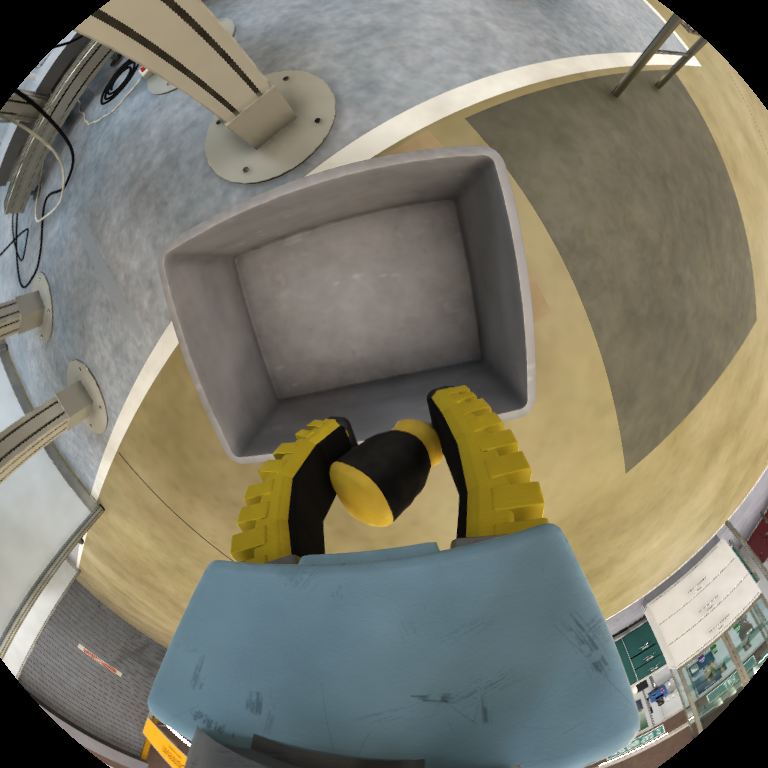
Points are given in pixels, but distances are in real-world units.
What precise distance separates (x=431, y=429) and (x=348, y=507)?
0.166ft

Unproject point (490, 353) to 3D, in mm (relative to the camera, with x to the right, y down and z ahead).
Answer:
(161, -46, 407)

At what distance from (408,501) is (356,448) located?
32 mm

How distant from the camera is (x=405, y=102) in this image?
0.982 feet

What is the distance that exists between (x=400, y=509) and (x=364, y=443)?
0.03 metres

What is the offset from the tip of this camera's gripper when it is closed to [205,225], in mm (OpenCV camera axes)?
(-195, -193, 91)

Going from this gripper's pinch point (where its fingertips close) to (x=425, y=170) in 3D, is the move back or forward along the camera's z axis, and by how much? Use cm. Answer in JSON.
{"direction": "forward", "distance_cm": 9.6}

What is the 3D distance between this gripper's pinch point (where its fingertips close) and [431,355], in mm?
339

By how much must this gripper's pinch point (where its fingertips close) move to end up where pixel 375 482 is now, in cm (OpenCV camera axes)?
(-0.7, 1.3, -3.8)

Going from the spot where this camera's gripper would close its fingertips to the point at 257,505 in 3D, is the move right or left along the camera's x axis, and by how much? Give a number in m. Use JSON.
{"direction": "left", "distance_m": 0.046}

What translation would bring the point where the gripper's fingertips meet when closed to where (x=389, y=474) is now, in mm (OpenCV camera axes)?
(-1, 11, -34)

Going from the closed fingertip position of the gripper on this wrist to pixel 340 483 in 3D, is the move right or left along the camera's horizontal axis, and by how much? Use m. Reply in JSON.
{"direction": "left", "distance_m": 0.021}

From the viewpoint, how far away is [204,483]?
605mm

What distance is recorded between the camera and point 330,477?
0.12 meters

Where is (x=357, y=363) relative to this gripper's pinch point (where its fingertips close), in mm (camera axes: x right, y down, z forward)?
(-48, -57, 331)

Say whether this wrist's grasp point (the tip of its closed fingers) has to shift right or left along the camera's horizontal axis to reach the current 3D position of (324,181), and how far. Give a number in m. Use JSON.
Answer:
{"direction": "left", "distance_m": 0.060}

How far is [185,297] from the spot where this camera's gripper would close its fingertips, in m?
0.32

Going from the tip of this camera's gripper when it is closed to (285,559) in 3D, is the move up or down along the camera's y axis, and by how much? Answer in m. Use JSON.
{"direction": "down", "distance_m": 0.021}

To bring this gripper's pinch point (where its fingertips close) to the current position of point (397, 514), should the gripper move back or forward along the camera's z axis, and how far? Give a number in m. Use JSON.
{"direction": "back", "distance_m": 0.032}

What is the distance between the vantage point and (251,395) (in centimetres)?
41.3
